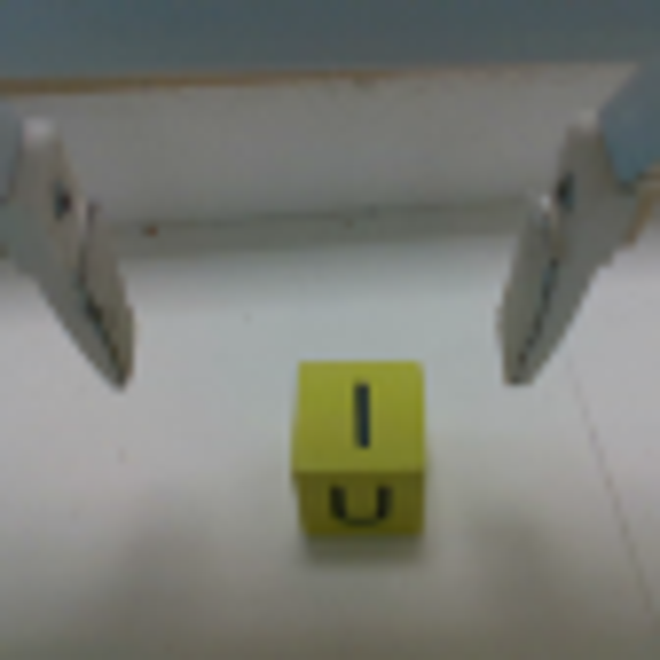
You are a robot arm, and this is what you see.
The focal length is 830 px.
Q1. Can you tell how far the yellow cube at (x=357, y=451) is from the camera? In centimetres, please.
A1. 20.0

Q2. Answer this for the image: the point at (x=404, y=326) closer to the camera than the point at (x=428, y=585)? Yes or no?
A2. No.

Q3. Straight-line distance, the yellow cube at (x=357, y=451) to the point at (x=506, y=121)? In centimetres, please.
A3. 14.0

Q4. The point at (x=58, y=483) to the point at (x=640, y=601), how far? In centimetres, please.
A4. 15.9

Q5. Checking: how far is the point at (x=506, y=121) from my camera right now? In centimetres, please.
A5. 28.2

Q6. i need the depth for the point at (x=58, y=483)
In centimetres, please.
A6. 23.7

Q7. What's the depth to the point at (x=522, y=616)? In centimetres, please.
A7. 20.7

